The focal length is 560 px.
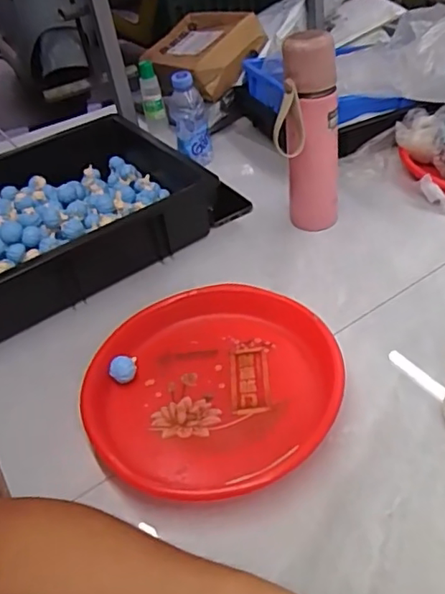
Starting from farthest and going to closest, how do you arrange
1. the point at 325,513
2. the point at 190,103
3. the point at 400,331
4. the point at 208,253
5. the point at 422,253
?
the point at 190,103, the point at 208,253, the point at 422,253, the point at 400,331, the point at 325,513

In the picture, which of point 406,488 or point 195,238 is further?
point 195,238

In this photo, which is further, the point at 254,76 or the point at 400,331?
the point at 254,76

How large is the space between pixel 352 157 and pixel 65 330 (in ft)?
1.633

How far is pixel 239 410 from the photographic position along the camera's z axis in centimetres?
56.4

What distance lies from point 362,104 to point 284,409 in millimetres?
523

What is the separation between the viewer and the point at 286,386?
57.5 centimetres

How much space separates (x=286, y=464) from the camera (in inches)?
19.03

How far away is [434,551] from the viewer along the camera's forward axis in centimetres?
44.7

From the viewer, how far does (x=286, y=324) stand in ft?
2.026

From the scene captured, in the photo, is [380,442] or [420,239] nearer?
[380,442]

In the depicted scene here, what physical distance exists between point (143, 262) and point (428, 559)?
1.518 ft

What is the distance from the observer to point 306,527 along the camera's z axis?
474 mm

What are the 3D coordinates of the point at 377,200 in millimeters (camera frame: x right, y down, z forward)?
(229, -143, 808)

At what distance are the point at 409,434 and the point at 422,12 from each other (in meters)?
0.677

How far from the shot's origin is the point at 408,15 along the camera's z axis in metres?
0.853

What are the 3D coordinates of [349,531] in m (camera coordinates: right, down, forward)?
(0.103, 0.188, 0.467)

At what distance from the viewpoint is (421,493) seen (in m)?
0.483

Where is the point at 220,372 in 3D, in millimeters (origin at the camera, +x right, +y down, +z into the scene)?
(-1, 78, 599)

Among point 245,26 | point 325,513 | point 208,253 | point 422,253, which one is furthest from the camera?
point 245,26

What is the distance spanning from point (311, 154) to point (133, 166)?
30.3 centimetres

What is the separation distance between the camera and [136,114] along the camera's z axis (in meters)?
1.105

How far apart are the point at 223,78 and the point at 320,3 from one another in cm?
25.3
